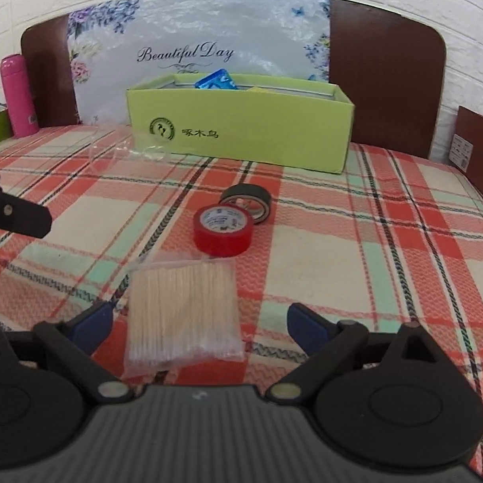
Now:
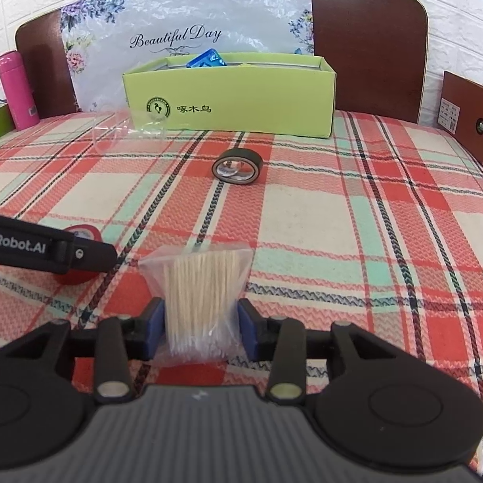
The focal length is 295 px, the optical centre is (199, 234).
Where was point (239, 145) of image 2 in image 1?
[246, 178]
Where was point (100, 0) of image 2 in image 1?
[110, 8]
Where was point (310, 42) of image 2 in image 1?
[325, 69]
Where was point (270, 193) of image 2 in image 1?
[279, 235]
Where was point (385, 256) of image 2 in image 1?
[398, 314]
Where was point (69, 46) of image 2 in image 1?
[75, 54]
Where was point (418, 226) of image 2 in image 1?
[432, 278]
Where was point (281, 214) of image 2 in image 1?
[290, 262]
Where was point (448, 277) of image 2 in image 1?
[459, 335]
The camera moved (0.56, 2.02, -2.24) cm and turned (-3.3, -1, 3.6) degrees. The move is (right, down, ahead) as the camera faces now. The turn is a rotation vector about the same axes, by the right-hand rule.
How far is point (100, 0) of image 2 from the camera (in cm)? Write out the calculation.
In image 1: (110, 8)
Lens distortion: too large to triangulate
Estimated depth ~ 40.3 cm
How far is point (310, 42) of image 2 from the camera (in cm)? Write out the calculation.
In image 1: (325, 69)
Lens distortion: too large to triangulate
Estimated depth ~ 38.1 cm
